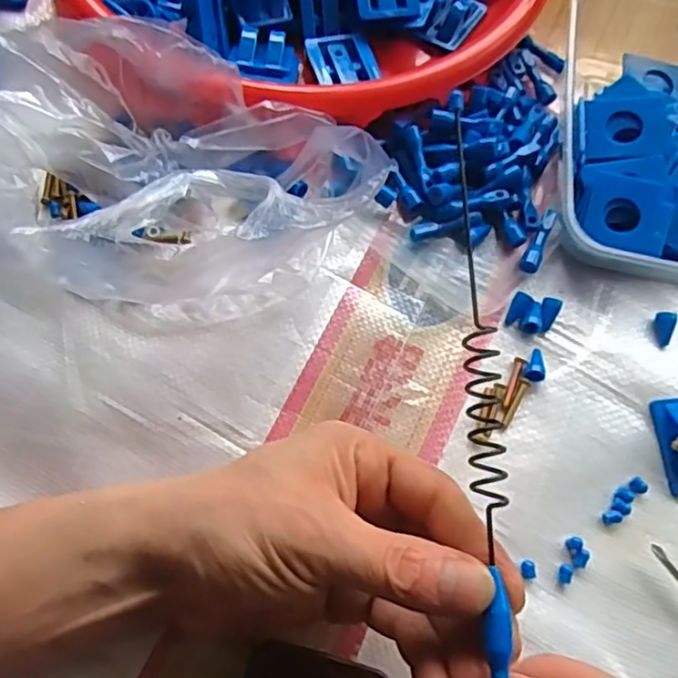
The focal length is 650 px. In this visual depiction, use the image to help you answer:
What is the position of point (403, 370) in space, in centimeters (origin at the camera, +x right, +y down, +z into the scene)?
(3.0, 1.5, 32.0)

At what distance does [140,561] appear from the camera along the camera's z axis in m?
0.223

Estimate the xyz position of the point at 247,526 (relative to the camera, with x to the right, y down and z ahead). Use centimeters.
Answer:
(-3.0, 6.1, 21.2)

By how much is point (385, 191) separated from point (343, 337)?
0.081m

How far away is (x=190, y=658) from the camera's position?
26.2 cm

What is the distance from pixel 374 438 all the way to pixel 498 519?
0.090 meters

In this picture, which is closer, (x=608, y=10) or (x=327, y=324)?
(x=327, y=324)

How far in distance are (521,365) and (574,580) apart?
97 mm

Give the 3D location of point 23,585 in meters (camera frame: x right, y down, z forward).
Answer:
(-0.110, 0.086, 0.218)

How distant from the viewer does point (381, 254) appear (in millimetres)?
344

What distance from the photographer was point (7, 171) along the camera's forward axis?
0.313 metres

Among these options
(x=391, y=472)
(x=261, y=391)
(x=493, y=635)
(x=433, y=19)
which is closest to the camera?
(x=493, y=635)

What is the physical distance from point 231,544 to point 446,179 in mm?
217

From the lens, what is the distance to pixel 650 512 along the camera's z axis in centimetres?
31.1

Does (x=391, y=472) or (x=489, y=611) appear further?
(x=391, y=472)

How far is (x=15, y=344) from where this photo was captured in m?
0.295

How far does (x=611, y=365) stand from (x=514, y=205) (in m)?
0.094

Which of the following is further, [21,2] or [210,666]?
[21,2]

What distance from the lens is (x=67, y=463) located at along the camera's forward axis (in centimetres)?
28.1

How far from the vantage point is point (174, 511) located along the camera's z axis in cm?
22.2

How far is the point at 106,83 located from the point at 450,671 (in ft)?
0.933

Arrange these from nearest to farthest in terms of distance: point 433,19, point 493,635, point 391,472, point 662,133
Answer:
point 493,635 → point 391,472 → point 662,133 → point 433,19

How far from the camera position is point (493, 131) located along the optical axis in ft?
1.166
